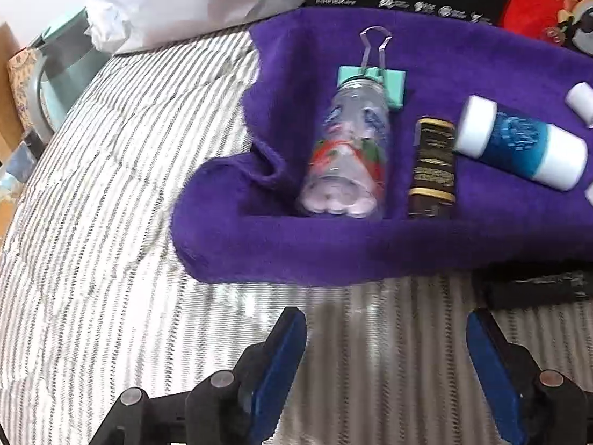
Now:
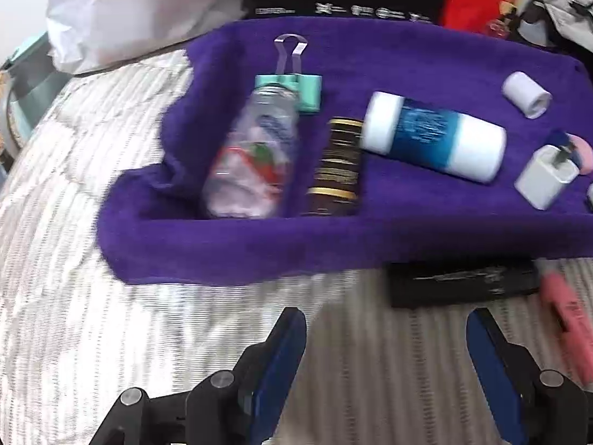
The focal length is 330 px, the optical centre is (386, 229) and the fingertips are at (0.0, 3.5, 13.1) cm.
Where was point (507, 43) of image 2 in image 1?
[567, 52]
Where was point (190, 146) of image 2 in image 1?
[281, 136]
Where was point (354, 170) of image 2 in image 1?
[451, 172]
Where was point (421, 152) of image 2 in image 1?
[513, 159]
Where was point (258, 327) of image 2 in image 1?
[362, 329]
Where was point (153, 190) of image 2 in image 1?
[250, 182]
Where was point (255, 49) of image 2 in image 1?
[329, 39]
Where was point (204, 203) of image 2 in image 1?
[301, 198]
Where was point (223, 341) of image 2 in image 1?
[323, 345]
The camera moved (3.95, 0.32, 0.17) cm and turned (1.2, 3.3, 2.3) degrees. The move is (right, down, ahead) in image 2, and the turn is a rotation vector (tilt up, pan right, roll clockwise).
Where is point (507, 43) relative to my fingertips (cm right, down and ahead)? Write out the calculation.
In image 1: (567, 52)
Lens distortion: too large to triangulate
Estimated depth ≈ 25.8 cm
Right of the camera ≈ 11.4 cm
Down from the camera ≈ -17.4 cm
Offset = (right, down, depth) - fingertips = (11.4, -17.4, 25.8) - (0.0, 3.5, 13.1) = (11.4, -20.9, 12.7) cm
If I closed now, would that point be between the fingertips? no
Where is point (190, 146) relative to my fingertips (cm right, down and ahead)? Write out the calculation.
In image 1: (281, 136)
Lens distortion: too large to triangulate
Estimated depth ≈ 14.0 cm
Right of the camera ≈ -9.7 cm
Down from the camera ≈ -4.1 cm
Offset = (right, down, depth) - fingertips = (-9.7, -4.1, 14.0) - (0.0, 3.5, 13.1) = (-9.7, -7.6, 0.9) cm
If I closed now, would that point be between the fingertips? no
